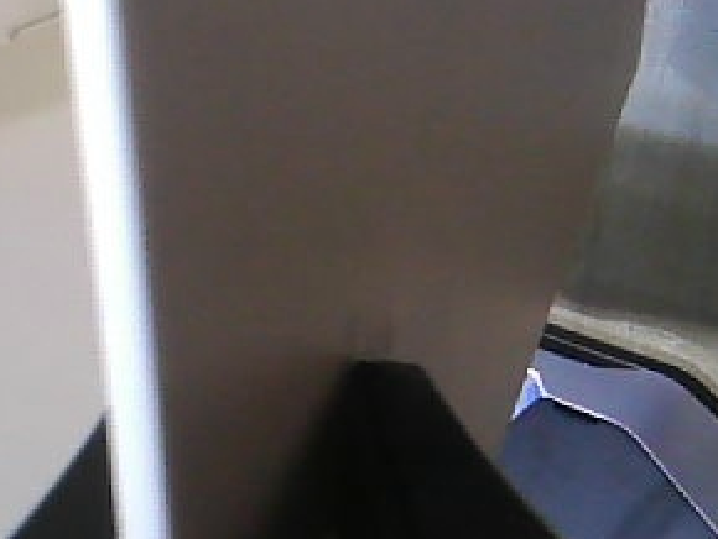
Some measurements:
Calculate the distance from the point at (65, 433) to the point at (355, 515). (in meters) Roughly is fine.
0.25
how far away is the point at (355, 391) from the camera in this shot
(in meters) Roughly is fine.
0.11
I need to know: is the point at (687, 21) nearer the camera than the point at (375, 483) is? (Y/N)
N
How long would a straight line from the point at (446, 480) to the point at (687, 21) be? (in meters) Roughly is fine.
0.74
Estimate the camera's range to the point at (355, 515). (in meters) Roughly is fine.
0.12
